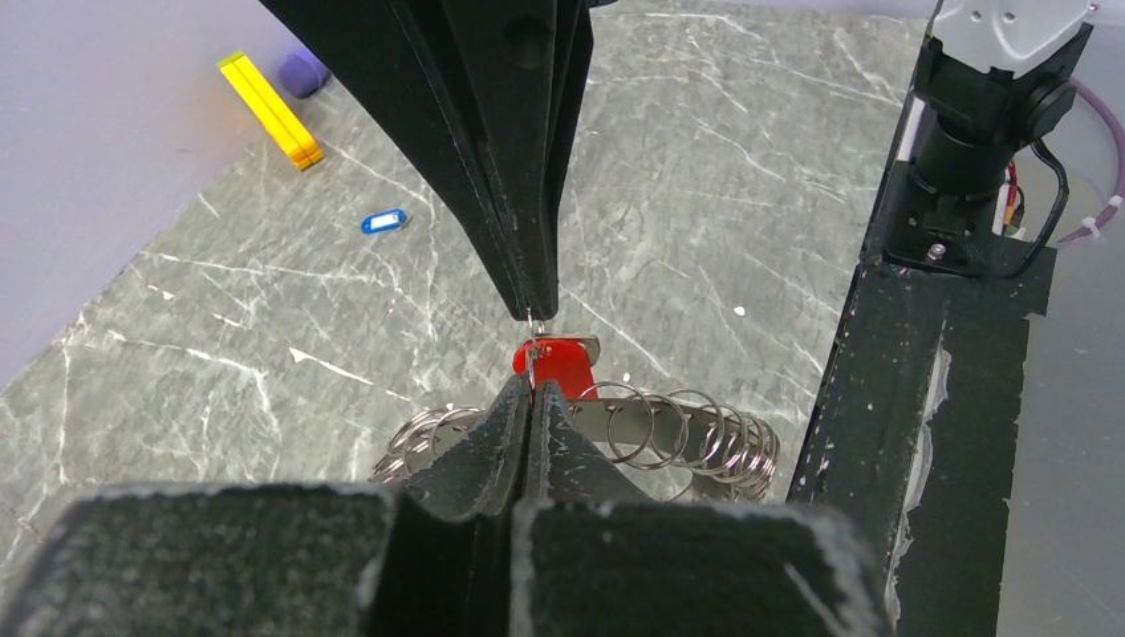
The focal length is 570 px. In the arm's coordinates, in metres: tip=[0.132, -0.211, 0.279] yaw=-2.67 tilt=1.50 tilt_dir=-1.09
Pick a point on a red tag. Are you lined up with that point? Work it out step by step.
Red tag: at (564, 357)
Where the gripper would land if lowered vertically: (623, 586)
Gap right in the image ≈ 0.004 m
Gap up in the image ≈ 0.017 m
Image right, in the arm's axes = (cos(yaw), sin(yaw)) = (cos(-2.67), sin(-2.67)) = (-0.891, -0.454)
Image up, in the arm's axes = (-sin(yaw), cos(yaw)) = (0.454, -0.891)
Move = gap right × image right + gap up × image up = 0.004 × (-0.891, -0.454) + 0.017 × (0.454, -0.891) = (0.004, -0.017) m
New position = tip + move = (0.132, -0.211) + (0.004, -0.017) = (0.136, -0.228) m
Distance to move = √(0.004² + (-0.017)²) = 0.017 m
Lined up (within 0.02 m)? 0.017 < 0.02, so yes
